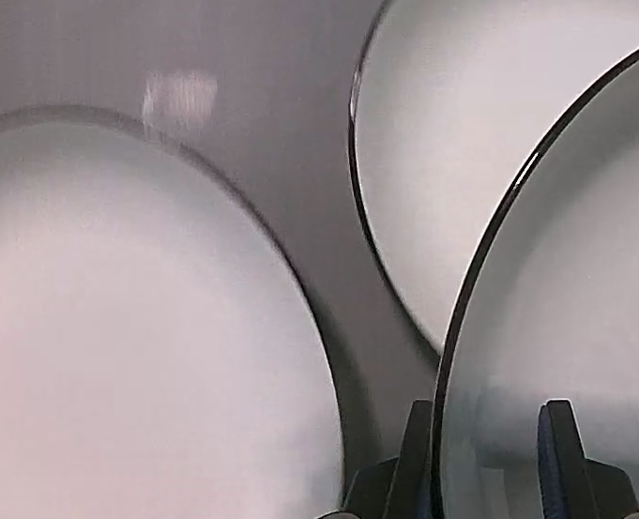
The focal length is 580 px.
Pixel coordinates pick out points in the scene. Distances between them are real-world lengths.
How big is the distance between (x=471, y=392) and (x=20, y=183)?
13.6 cm

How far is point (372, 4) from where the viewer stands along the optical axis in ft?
0.57

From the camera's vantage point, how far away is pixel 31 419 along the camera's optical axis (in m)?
0.16

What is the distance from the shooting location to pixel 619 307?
0.346ft

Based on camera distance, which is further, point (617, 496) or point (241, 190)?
point (241, 190)

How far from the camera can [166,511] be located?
0.16 m

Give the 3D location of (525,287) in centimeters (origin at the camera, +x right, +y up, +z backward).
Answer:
(3.9, -0.5, -10.4)

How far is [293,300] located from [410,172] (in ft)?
0.14

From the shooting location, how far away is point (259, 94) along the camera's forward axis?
0.17m

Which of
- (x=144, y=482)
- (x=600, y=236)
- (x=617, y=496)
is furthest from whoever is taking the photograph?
(x=144, y=482)

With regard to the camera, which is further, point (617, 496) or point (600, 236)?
point (600, 236)

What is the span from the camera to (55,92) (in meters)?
0.17

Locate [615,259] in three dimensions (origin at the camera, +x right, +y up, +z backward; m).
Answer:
(0.059, 0.000, -0.104)

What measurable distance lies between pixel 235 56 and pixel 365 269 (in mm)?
78

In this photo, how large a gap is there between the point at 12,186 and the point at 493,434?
5.70 inches

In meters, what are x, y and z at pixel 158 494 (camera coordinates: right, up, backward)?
(-0.052, -0.068, -0.160)

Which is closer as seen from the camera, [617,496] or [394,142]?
[617,496]

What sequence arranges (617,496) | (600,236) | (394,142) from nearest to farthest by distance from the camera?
(617,496)
(600,236)
(394,142)

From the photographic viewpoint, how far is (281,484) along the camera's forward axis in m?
0.15

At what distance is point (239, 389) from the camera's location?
0.505ft

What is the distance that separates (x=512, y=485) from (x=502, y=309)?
3.7cm

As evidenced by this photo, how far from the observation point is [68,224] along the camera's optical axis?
153mm

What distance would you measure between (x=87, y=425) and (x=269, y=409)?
6.1cm
